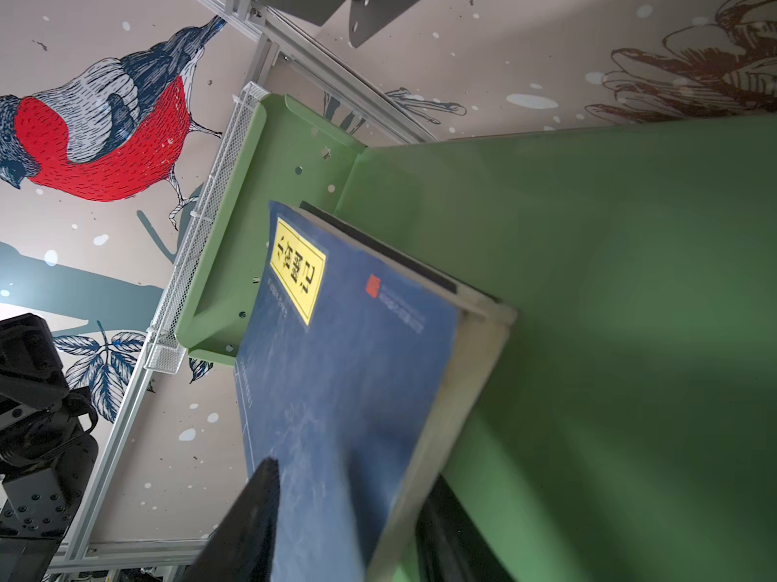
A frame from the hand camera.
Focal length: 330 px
### Camera view: the yellow label near x=296, y=261 left or right of the gripper?
[A] left
[B] right
[A] left

### How far is the book near x=370, y=348 displaced sideways from the gripper fingers?
Right: 0.3 in.

### How far is the book near x=370, y=348 displaced vertically from the end effector's aim, in the end effector frame?
[A] up: 1.3 in
[B] down: 1.3 in
[A] up: 1.3 in

### Along the gripper frame's vertical axis, how far is the yellow label near x=296, y=261 from where the gripper points?
[A] down: 0.9 in
[B] up: 0.9 in
[B] up: 0.9 in

### How far ahead along the tool axis is the book near x=370, y=348 from the TCP?
0.4 in.

### what depth is the yellow label near x=296, y=261 at
[A] 3.5 in
[B] 1.9 in
[C] 6.5 in
[D] 1.0 in
[C] 6.5 in

